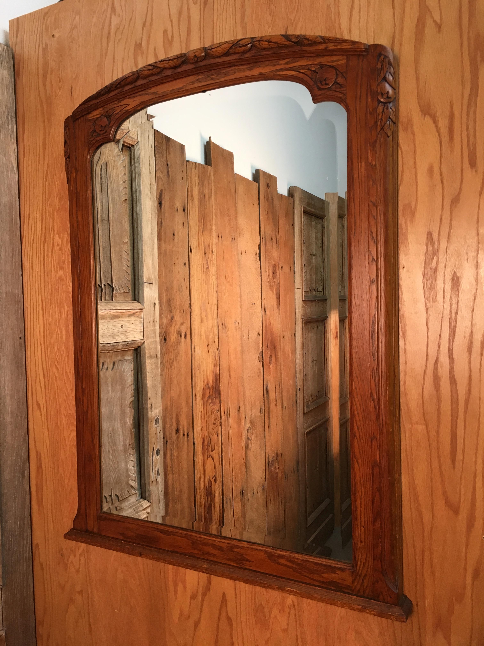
**Question:** Say the depth of the carved corner ornament at x=386, y=95. Report lengths in cm.
**Answer:** About 145 cm

**Question:** Bigger object, the carved wooden mirror frame or the carved corner ornament at x=386, y=95? answer pls
**Answer:** The carved wooden mirror frame

**Question:** Does a 40 cm opening suffice to grasp the mirror glass across its width? (Y/N)
**Answer:** N

